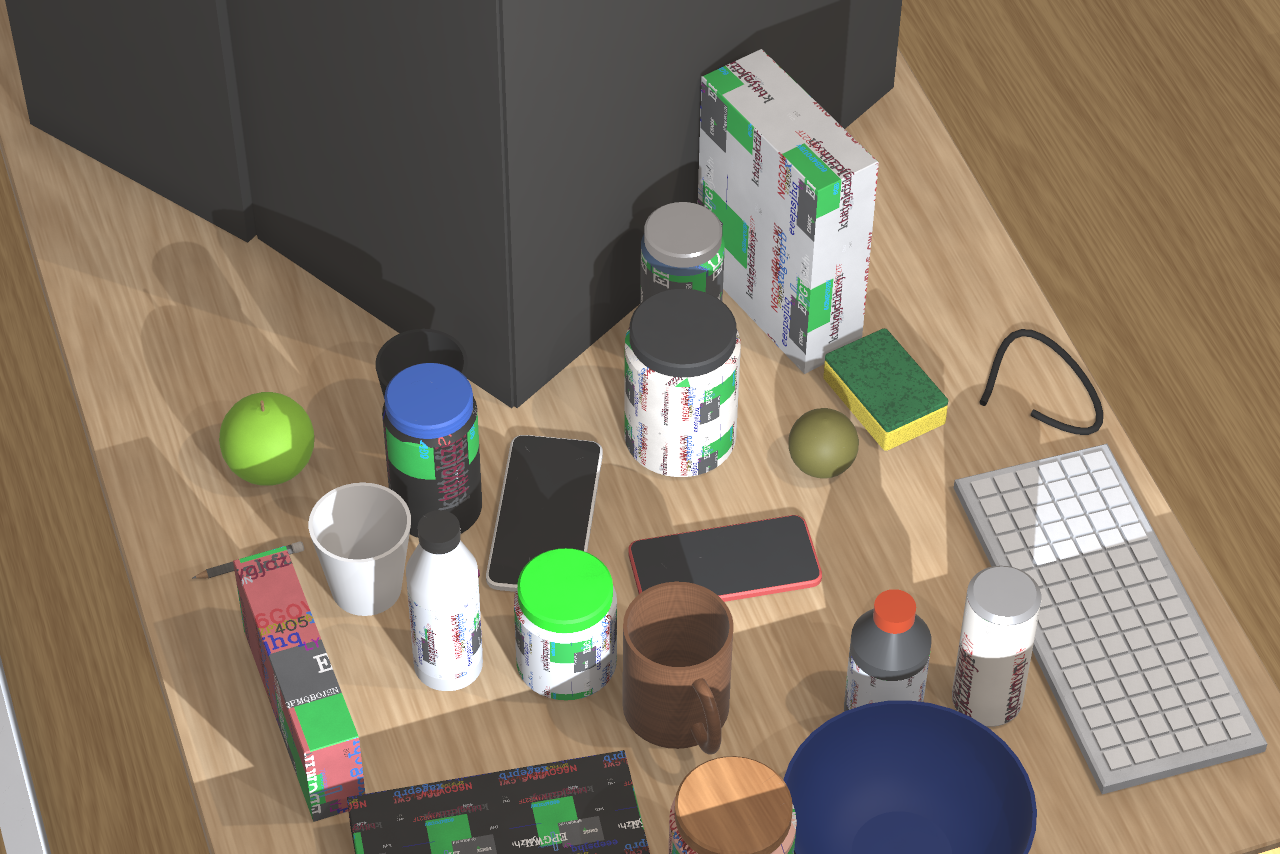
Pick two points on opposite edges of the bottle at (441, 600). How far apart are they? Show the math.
Actual span ≈ 5.1 cm
Edge pixels: (408, 603), (479, 598)
Apparent span = √((479 - 408)² + (603 - 598)²) = 71 px
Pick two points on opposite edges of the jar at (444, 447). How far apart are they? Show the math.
Actual span ≈ 6.9 cm
Edge pixels: (386, 453), (478, 445)
Apparent span = √((478 - 386)² + (453 - 445)²) = 92 px
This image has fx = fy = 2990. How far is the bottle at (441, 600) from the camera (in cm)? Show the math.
Distance from the camera = focal length × actual span / apparent span = 2990 × 5.1 / 71 = 214.8 cm
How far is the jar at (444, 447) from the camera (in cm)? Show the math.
Distance from the camera = focal length × actual span / apparent span = 2990 × 6.9 / 92 = 224.2 cm
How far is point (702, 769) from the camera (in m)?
2.013
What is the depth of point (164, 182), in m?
2.544
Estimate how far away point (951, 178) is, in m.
2.586
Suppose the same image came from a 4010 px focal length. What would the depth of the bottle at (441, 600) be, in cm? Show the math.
Distance from the camera = focal length × actual span / apparent span = 4010 × 5.1 / 71 = 288.0 cm
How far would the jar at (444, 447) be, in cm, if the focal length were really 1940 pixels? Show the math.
Distance from the camera = focal length × actual span / apparent span = 1940 × 6.9 / 92 = 145.5 cm
